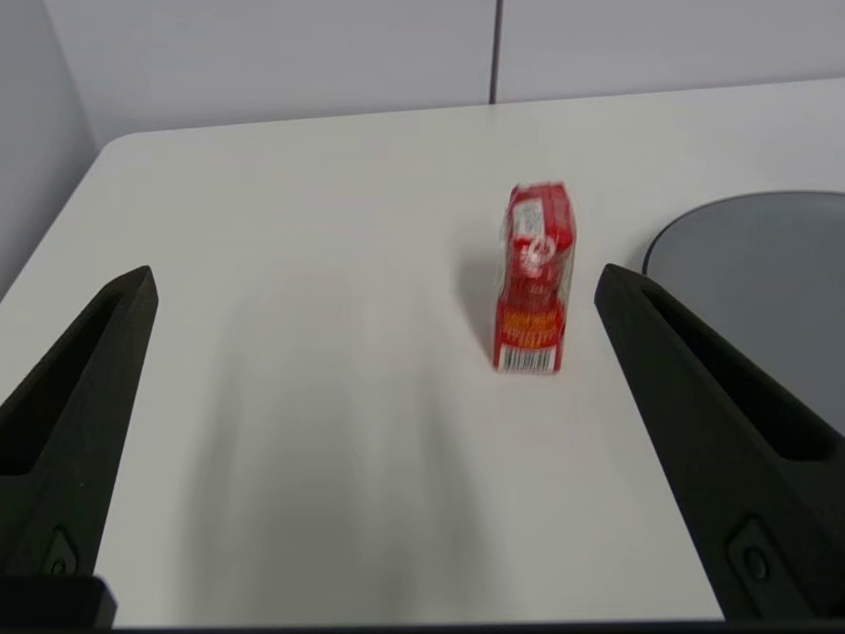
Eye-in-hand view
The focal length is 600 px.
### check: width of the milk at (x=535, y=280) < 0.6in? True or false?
false

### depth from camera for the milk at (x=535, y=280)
It's about 0.270m away.

